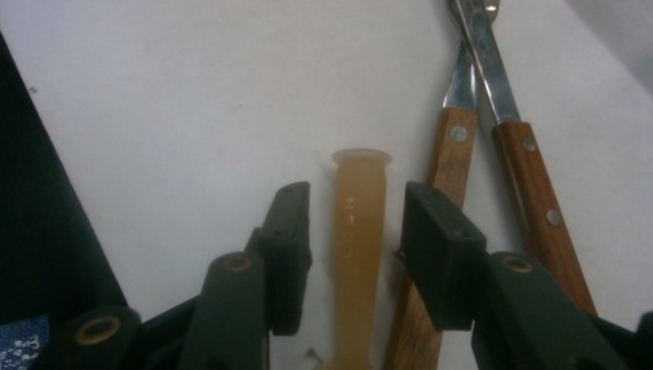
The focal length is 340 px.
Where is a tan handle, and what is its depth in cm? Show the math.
Location: (545, 235)
Opposite edges: (521, 228), (561, 214)
Span in pixels = sqrt((561 - 521)^2 + (228 - 214)^2) = 42 px
Real span ≈ 1.4 cm
Distance from the camera = focal length * real span / span in pixels = 340 * 1.4 / 42 = 11.3 cm
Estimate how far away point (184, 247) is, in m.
0.121
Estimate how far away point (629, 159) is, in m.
0.133
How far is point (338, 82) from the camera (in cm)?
13.8
